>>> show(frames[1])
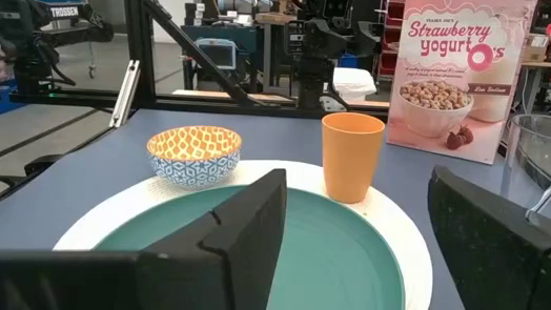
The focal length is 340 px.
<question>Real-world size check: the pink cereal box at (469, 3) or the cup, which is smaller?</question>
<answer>cup</answer>
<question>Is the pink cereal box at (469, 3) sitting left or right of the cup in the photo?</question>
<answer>right</answer>
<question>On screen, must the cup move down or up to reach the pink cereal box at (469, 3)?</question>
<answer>up</answer>
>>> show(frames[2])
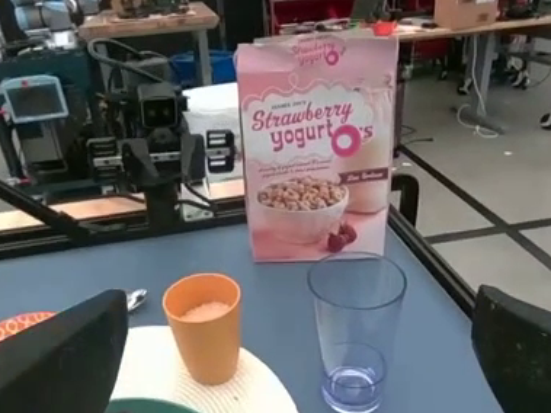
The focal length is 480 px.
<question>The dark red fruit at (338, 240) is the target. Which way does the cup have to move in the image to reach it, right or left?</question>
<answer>right</answer>
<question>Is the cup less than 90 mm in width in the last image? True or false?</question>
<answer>True</answer>
